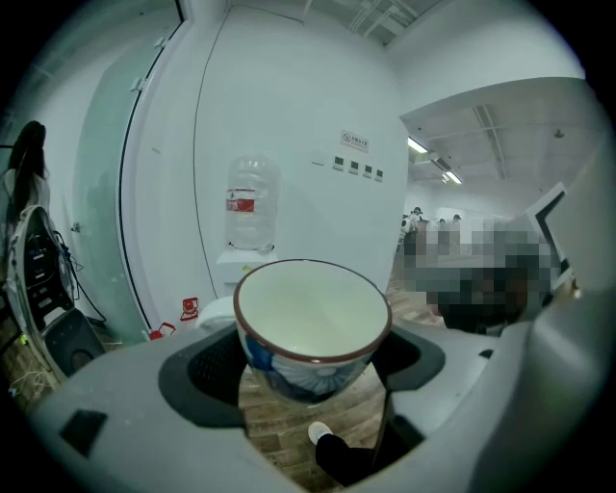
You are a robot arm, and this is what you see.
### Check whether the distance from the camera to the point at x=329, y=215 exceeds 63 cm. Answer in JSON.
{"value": true}

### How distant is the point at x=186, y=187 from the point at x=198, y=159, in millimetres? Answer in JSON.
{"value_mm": 177}

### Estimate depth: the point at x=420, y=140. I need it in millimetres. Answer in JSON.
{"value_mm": 2595}

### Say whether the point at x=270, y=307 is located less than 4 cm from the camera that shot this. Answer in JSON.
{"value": false}

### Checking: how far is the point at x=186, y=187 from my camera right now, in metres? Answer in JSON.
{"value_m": 0.657}

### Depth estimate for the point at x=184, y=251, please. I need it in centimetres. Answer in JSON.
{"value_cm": 73.4}

